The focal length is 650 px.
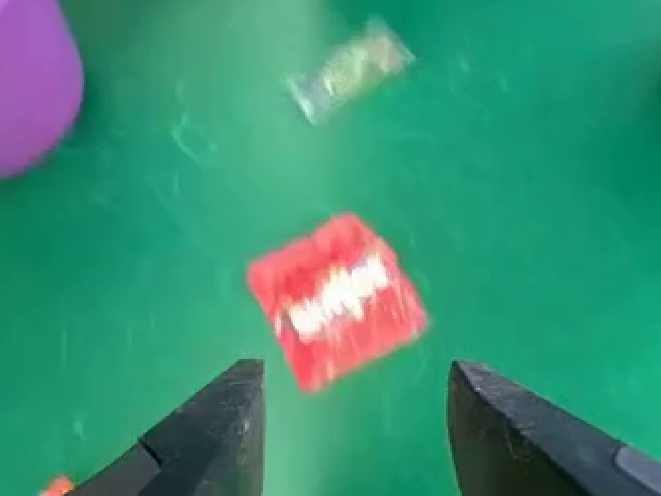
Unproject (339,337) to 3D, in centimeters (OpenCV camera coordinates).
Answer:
(0.4, 4.9, 35.0)

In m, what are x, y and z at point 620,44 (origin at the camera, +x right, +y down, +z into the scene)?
(0.175, -0.123, 0.405)

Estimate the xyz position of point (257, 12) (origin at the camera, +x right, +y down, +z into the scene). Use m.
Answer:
(-0.048, -0.152, 0.430)

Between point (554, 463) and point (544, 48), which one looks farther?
point (544, 48)

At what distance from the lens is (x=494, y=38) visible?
1.351ft

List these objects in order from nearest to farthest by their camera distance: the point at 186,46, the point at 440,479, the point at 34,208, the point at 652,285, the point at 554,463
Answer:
1. the point at 554,463
2. the point at 440,479
3. the point at 652,285
4. the point at 34,208
5. the point at 186,46

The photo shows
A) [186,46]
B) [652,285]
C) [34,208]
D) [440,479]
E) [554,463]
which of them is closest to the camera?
[554,463]

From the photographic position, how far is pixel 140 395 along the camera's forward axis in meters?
0.353

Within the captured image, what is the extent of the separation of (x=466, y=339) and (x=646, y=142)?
158 millimetres

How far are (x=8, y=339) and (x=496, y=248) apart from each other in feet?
0.937

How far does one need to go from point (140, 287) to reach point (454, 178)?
0.636 feet

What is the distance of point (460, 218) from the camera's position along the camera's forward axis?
0.375 meters

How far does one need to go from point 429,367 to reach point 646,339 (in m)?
0.116

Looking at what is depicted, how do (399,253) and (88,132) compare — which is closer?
(399,253)

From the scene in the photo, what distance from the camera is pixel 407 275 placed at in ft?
1.197

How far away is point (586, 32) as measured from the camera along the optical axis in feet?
1.342

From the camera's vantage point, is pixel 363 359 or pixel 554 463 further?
pixel 363 359

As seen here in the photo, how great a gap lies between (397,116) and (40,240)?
0.228 metres

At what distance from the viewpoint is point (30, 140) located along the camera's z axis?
38.2 cm

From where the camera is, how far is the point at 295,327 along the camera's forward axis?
355 mm

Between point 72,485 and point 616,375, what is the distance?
29.6 centimetres

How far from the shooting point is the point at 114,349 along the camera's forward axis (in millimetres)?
362

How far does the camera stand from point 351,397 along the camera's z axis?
0.345m
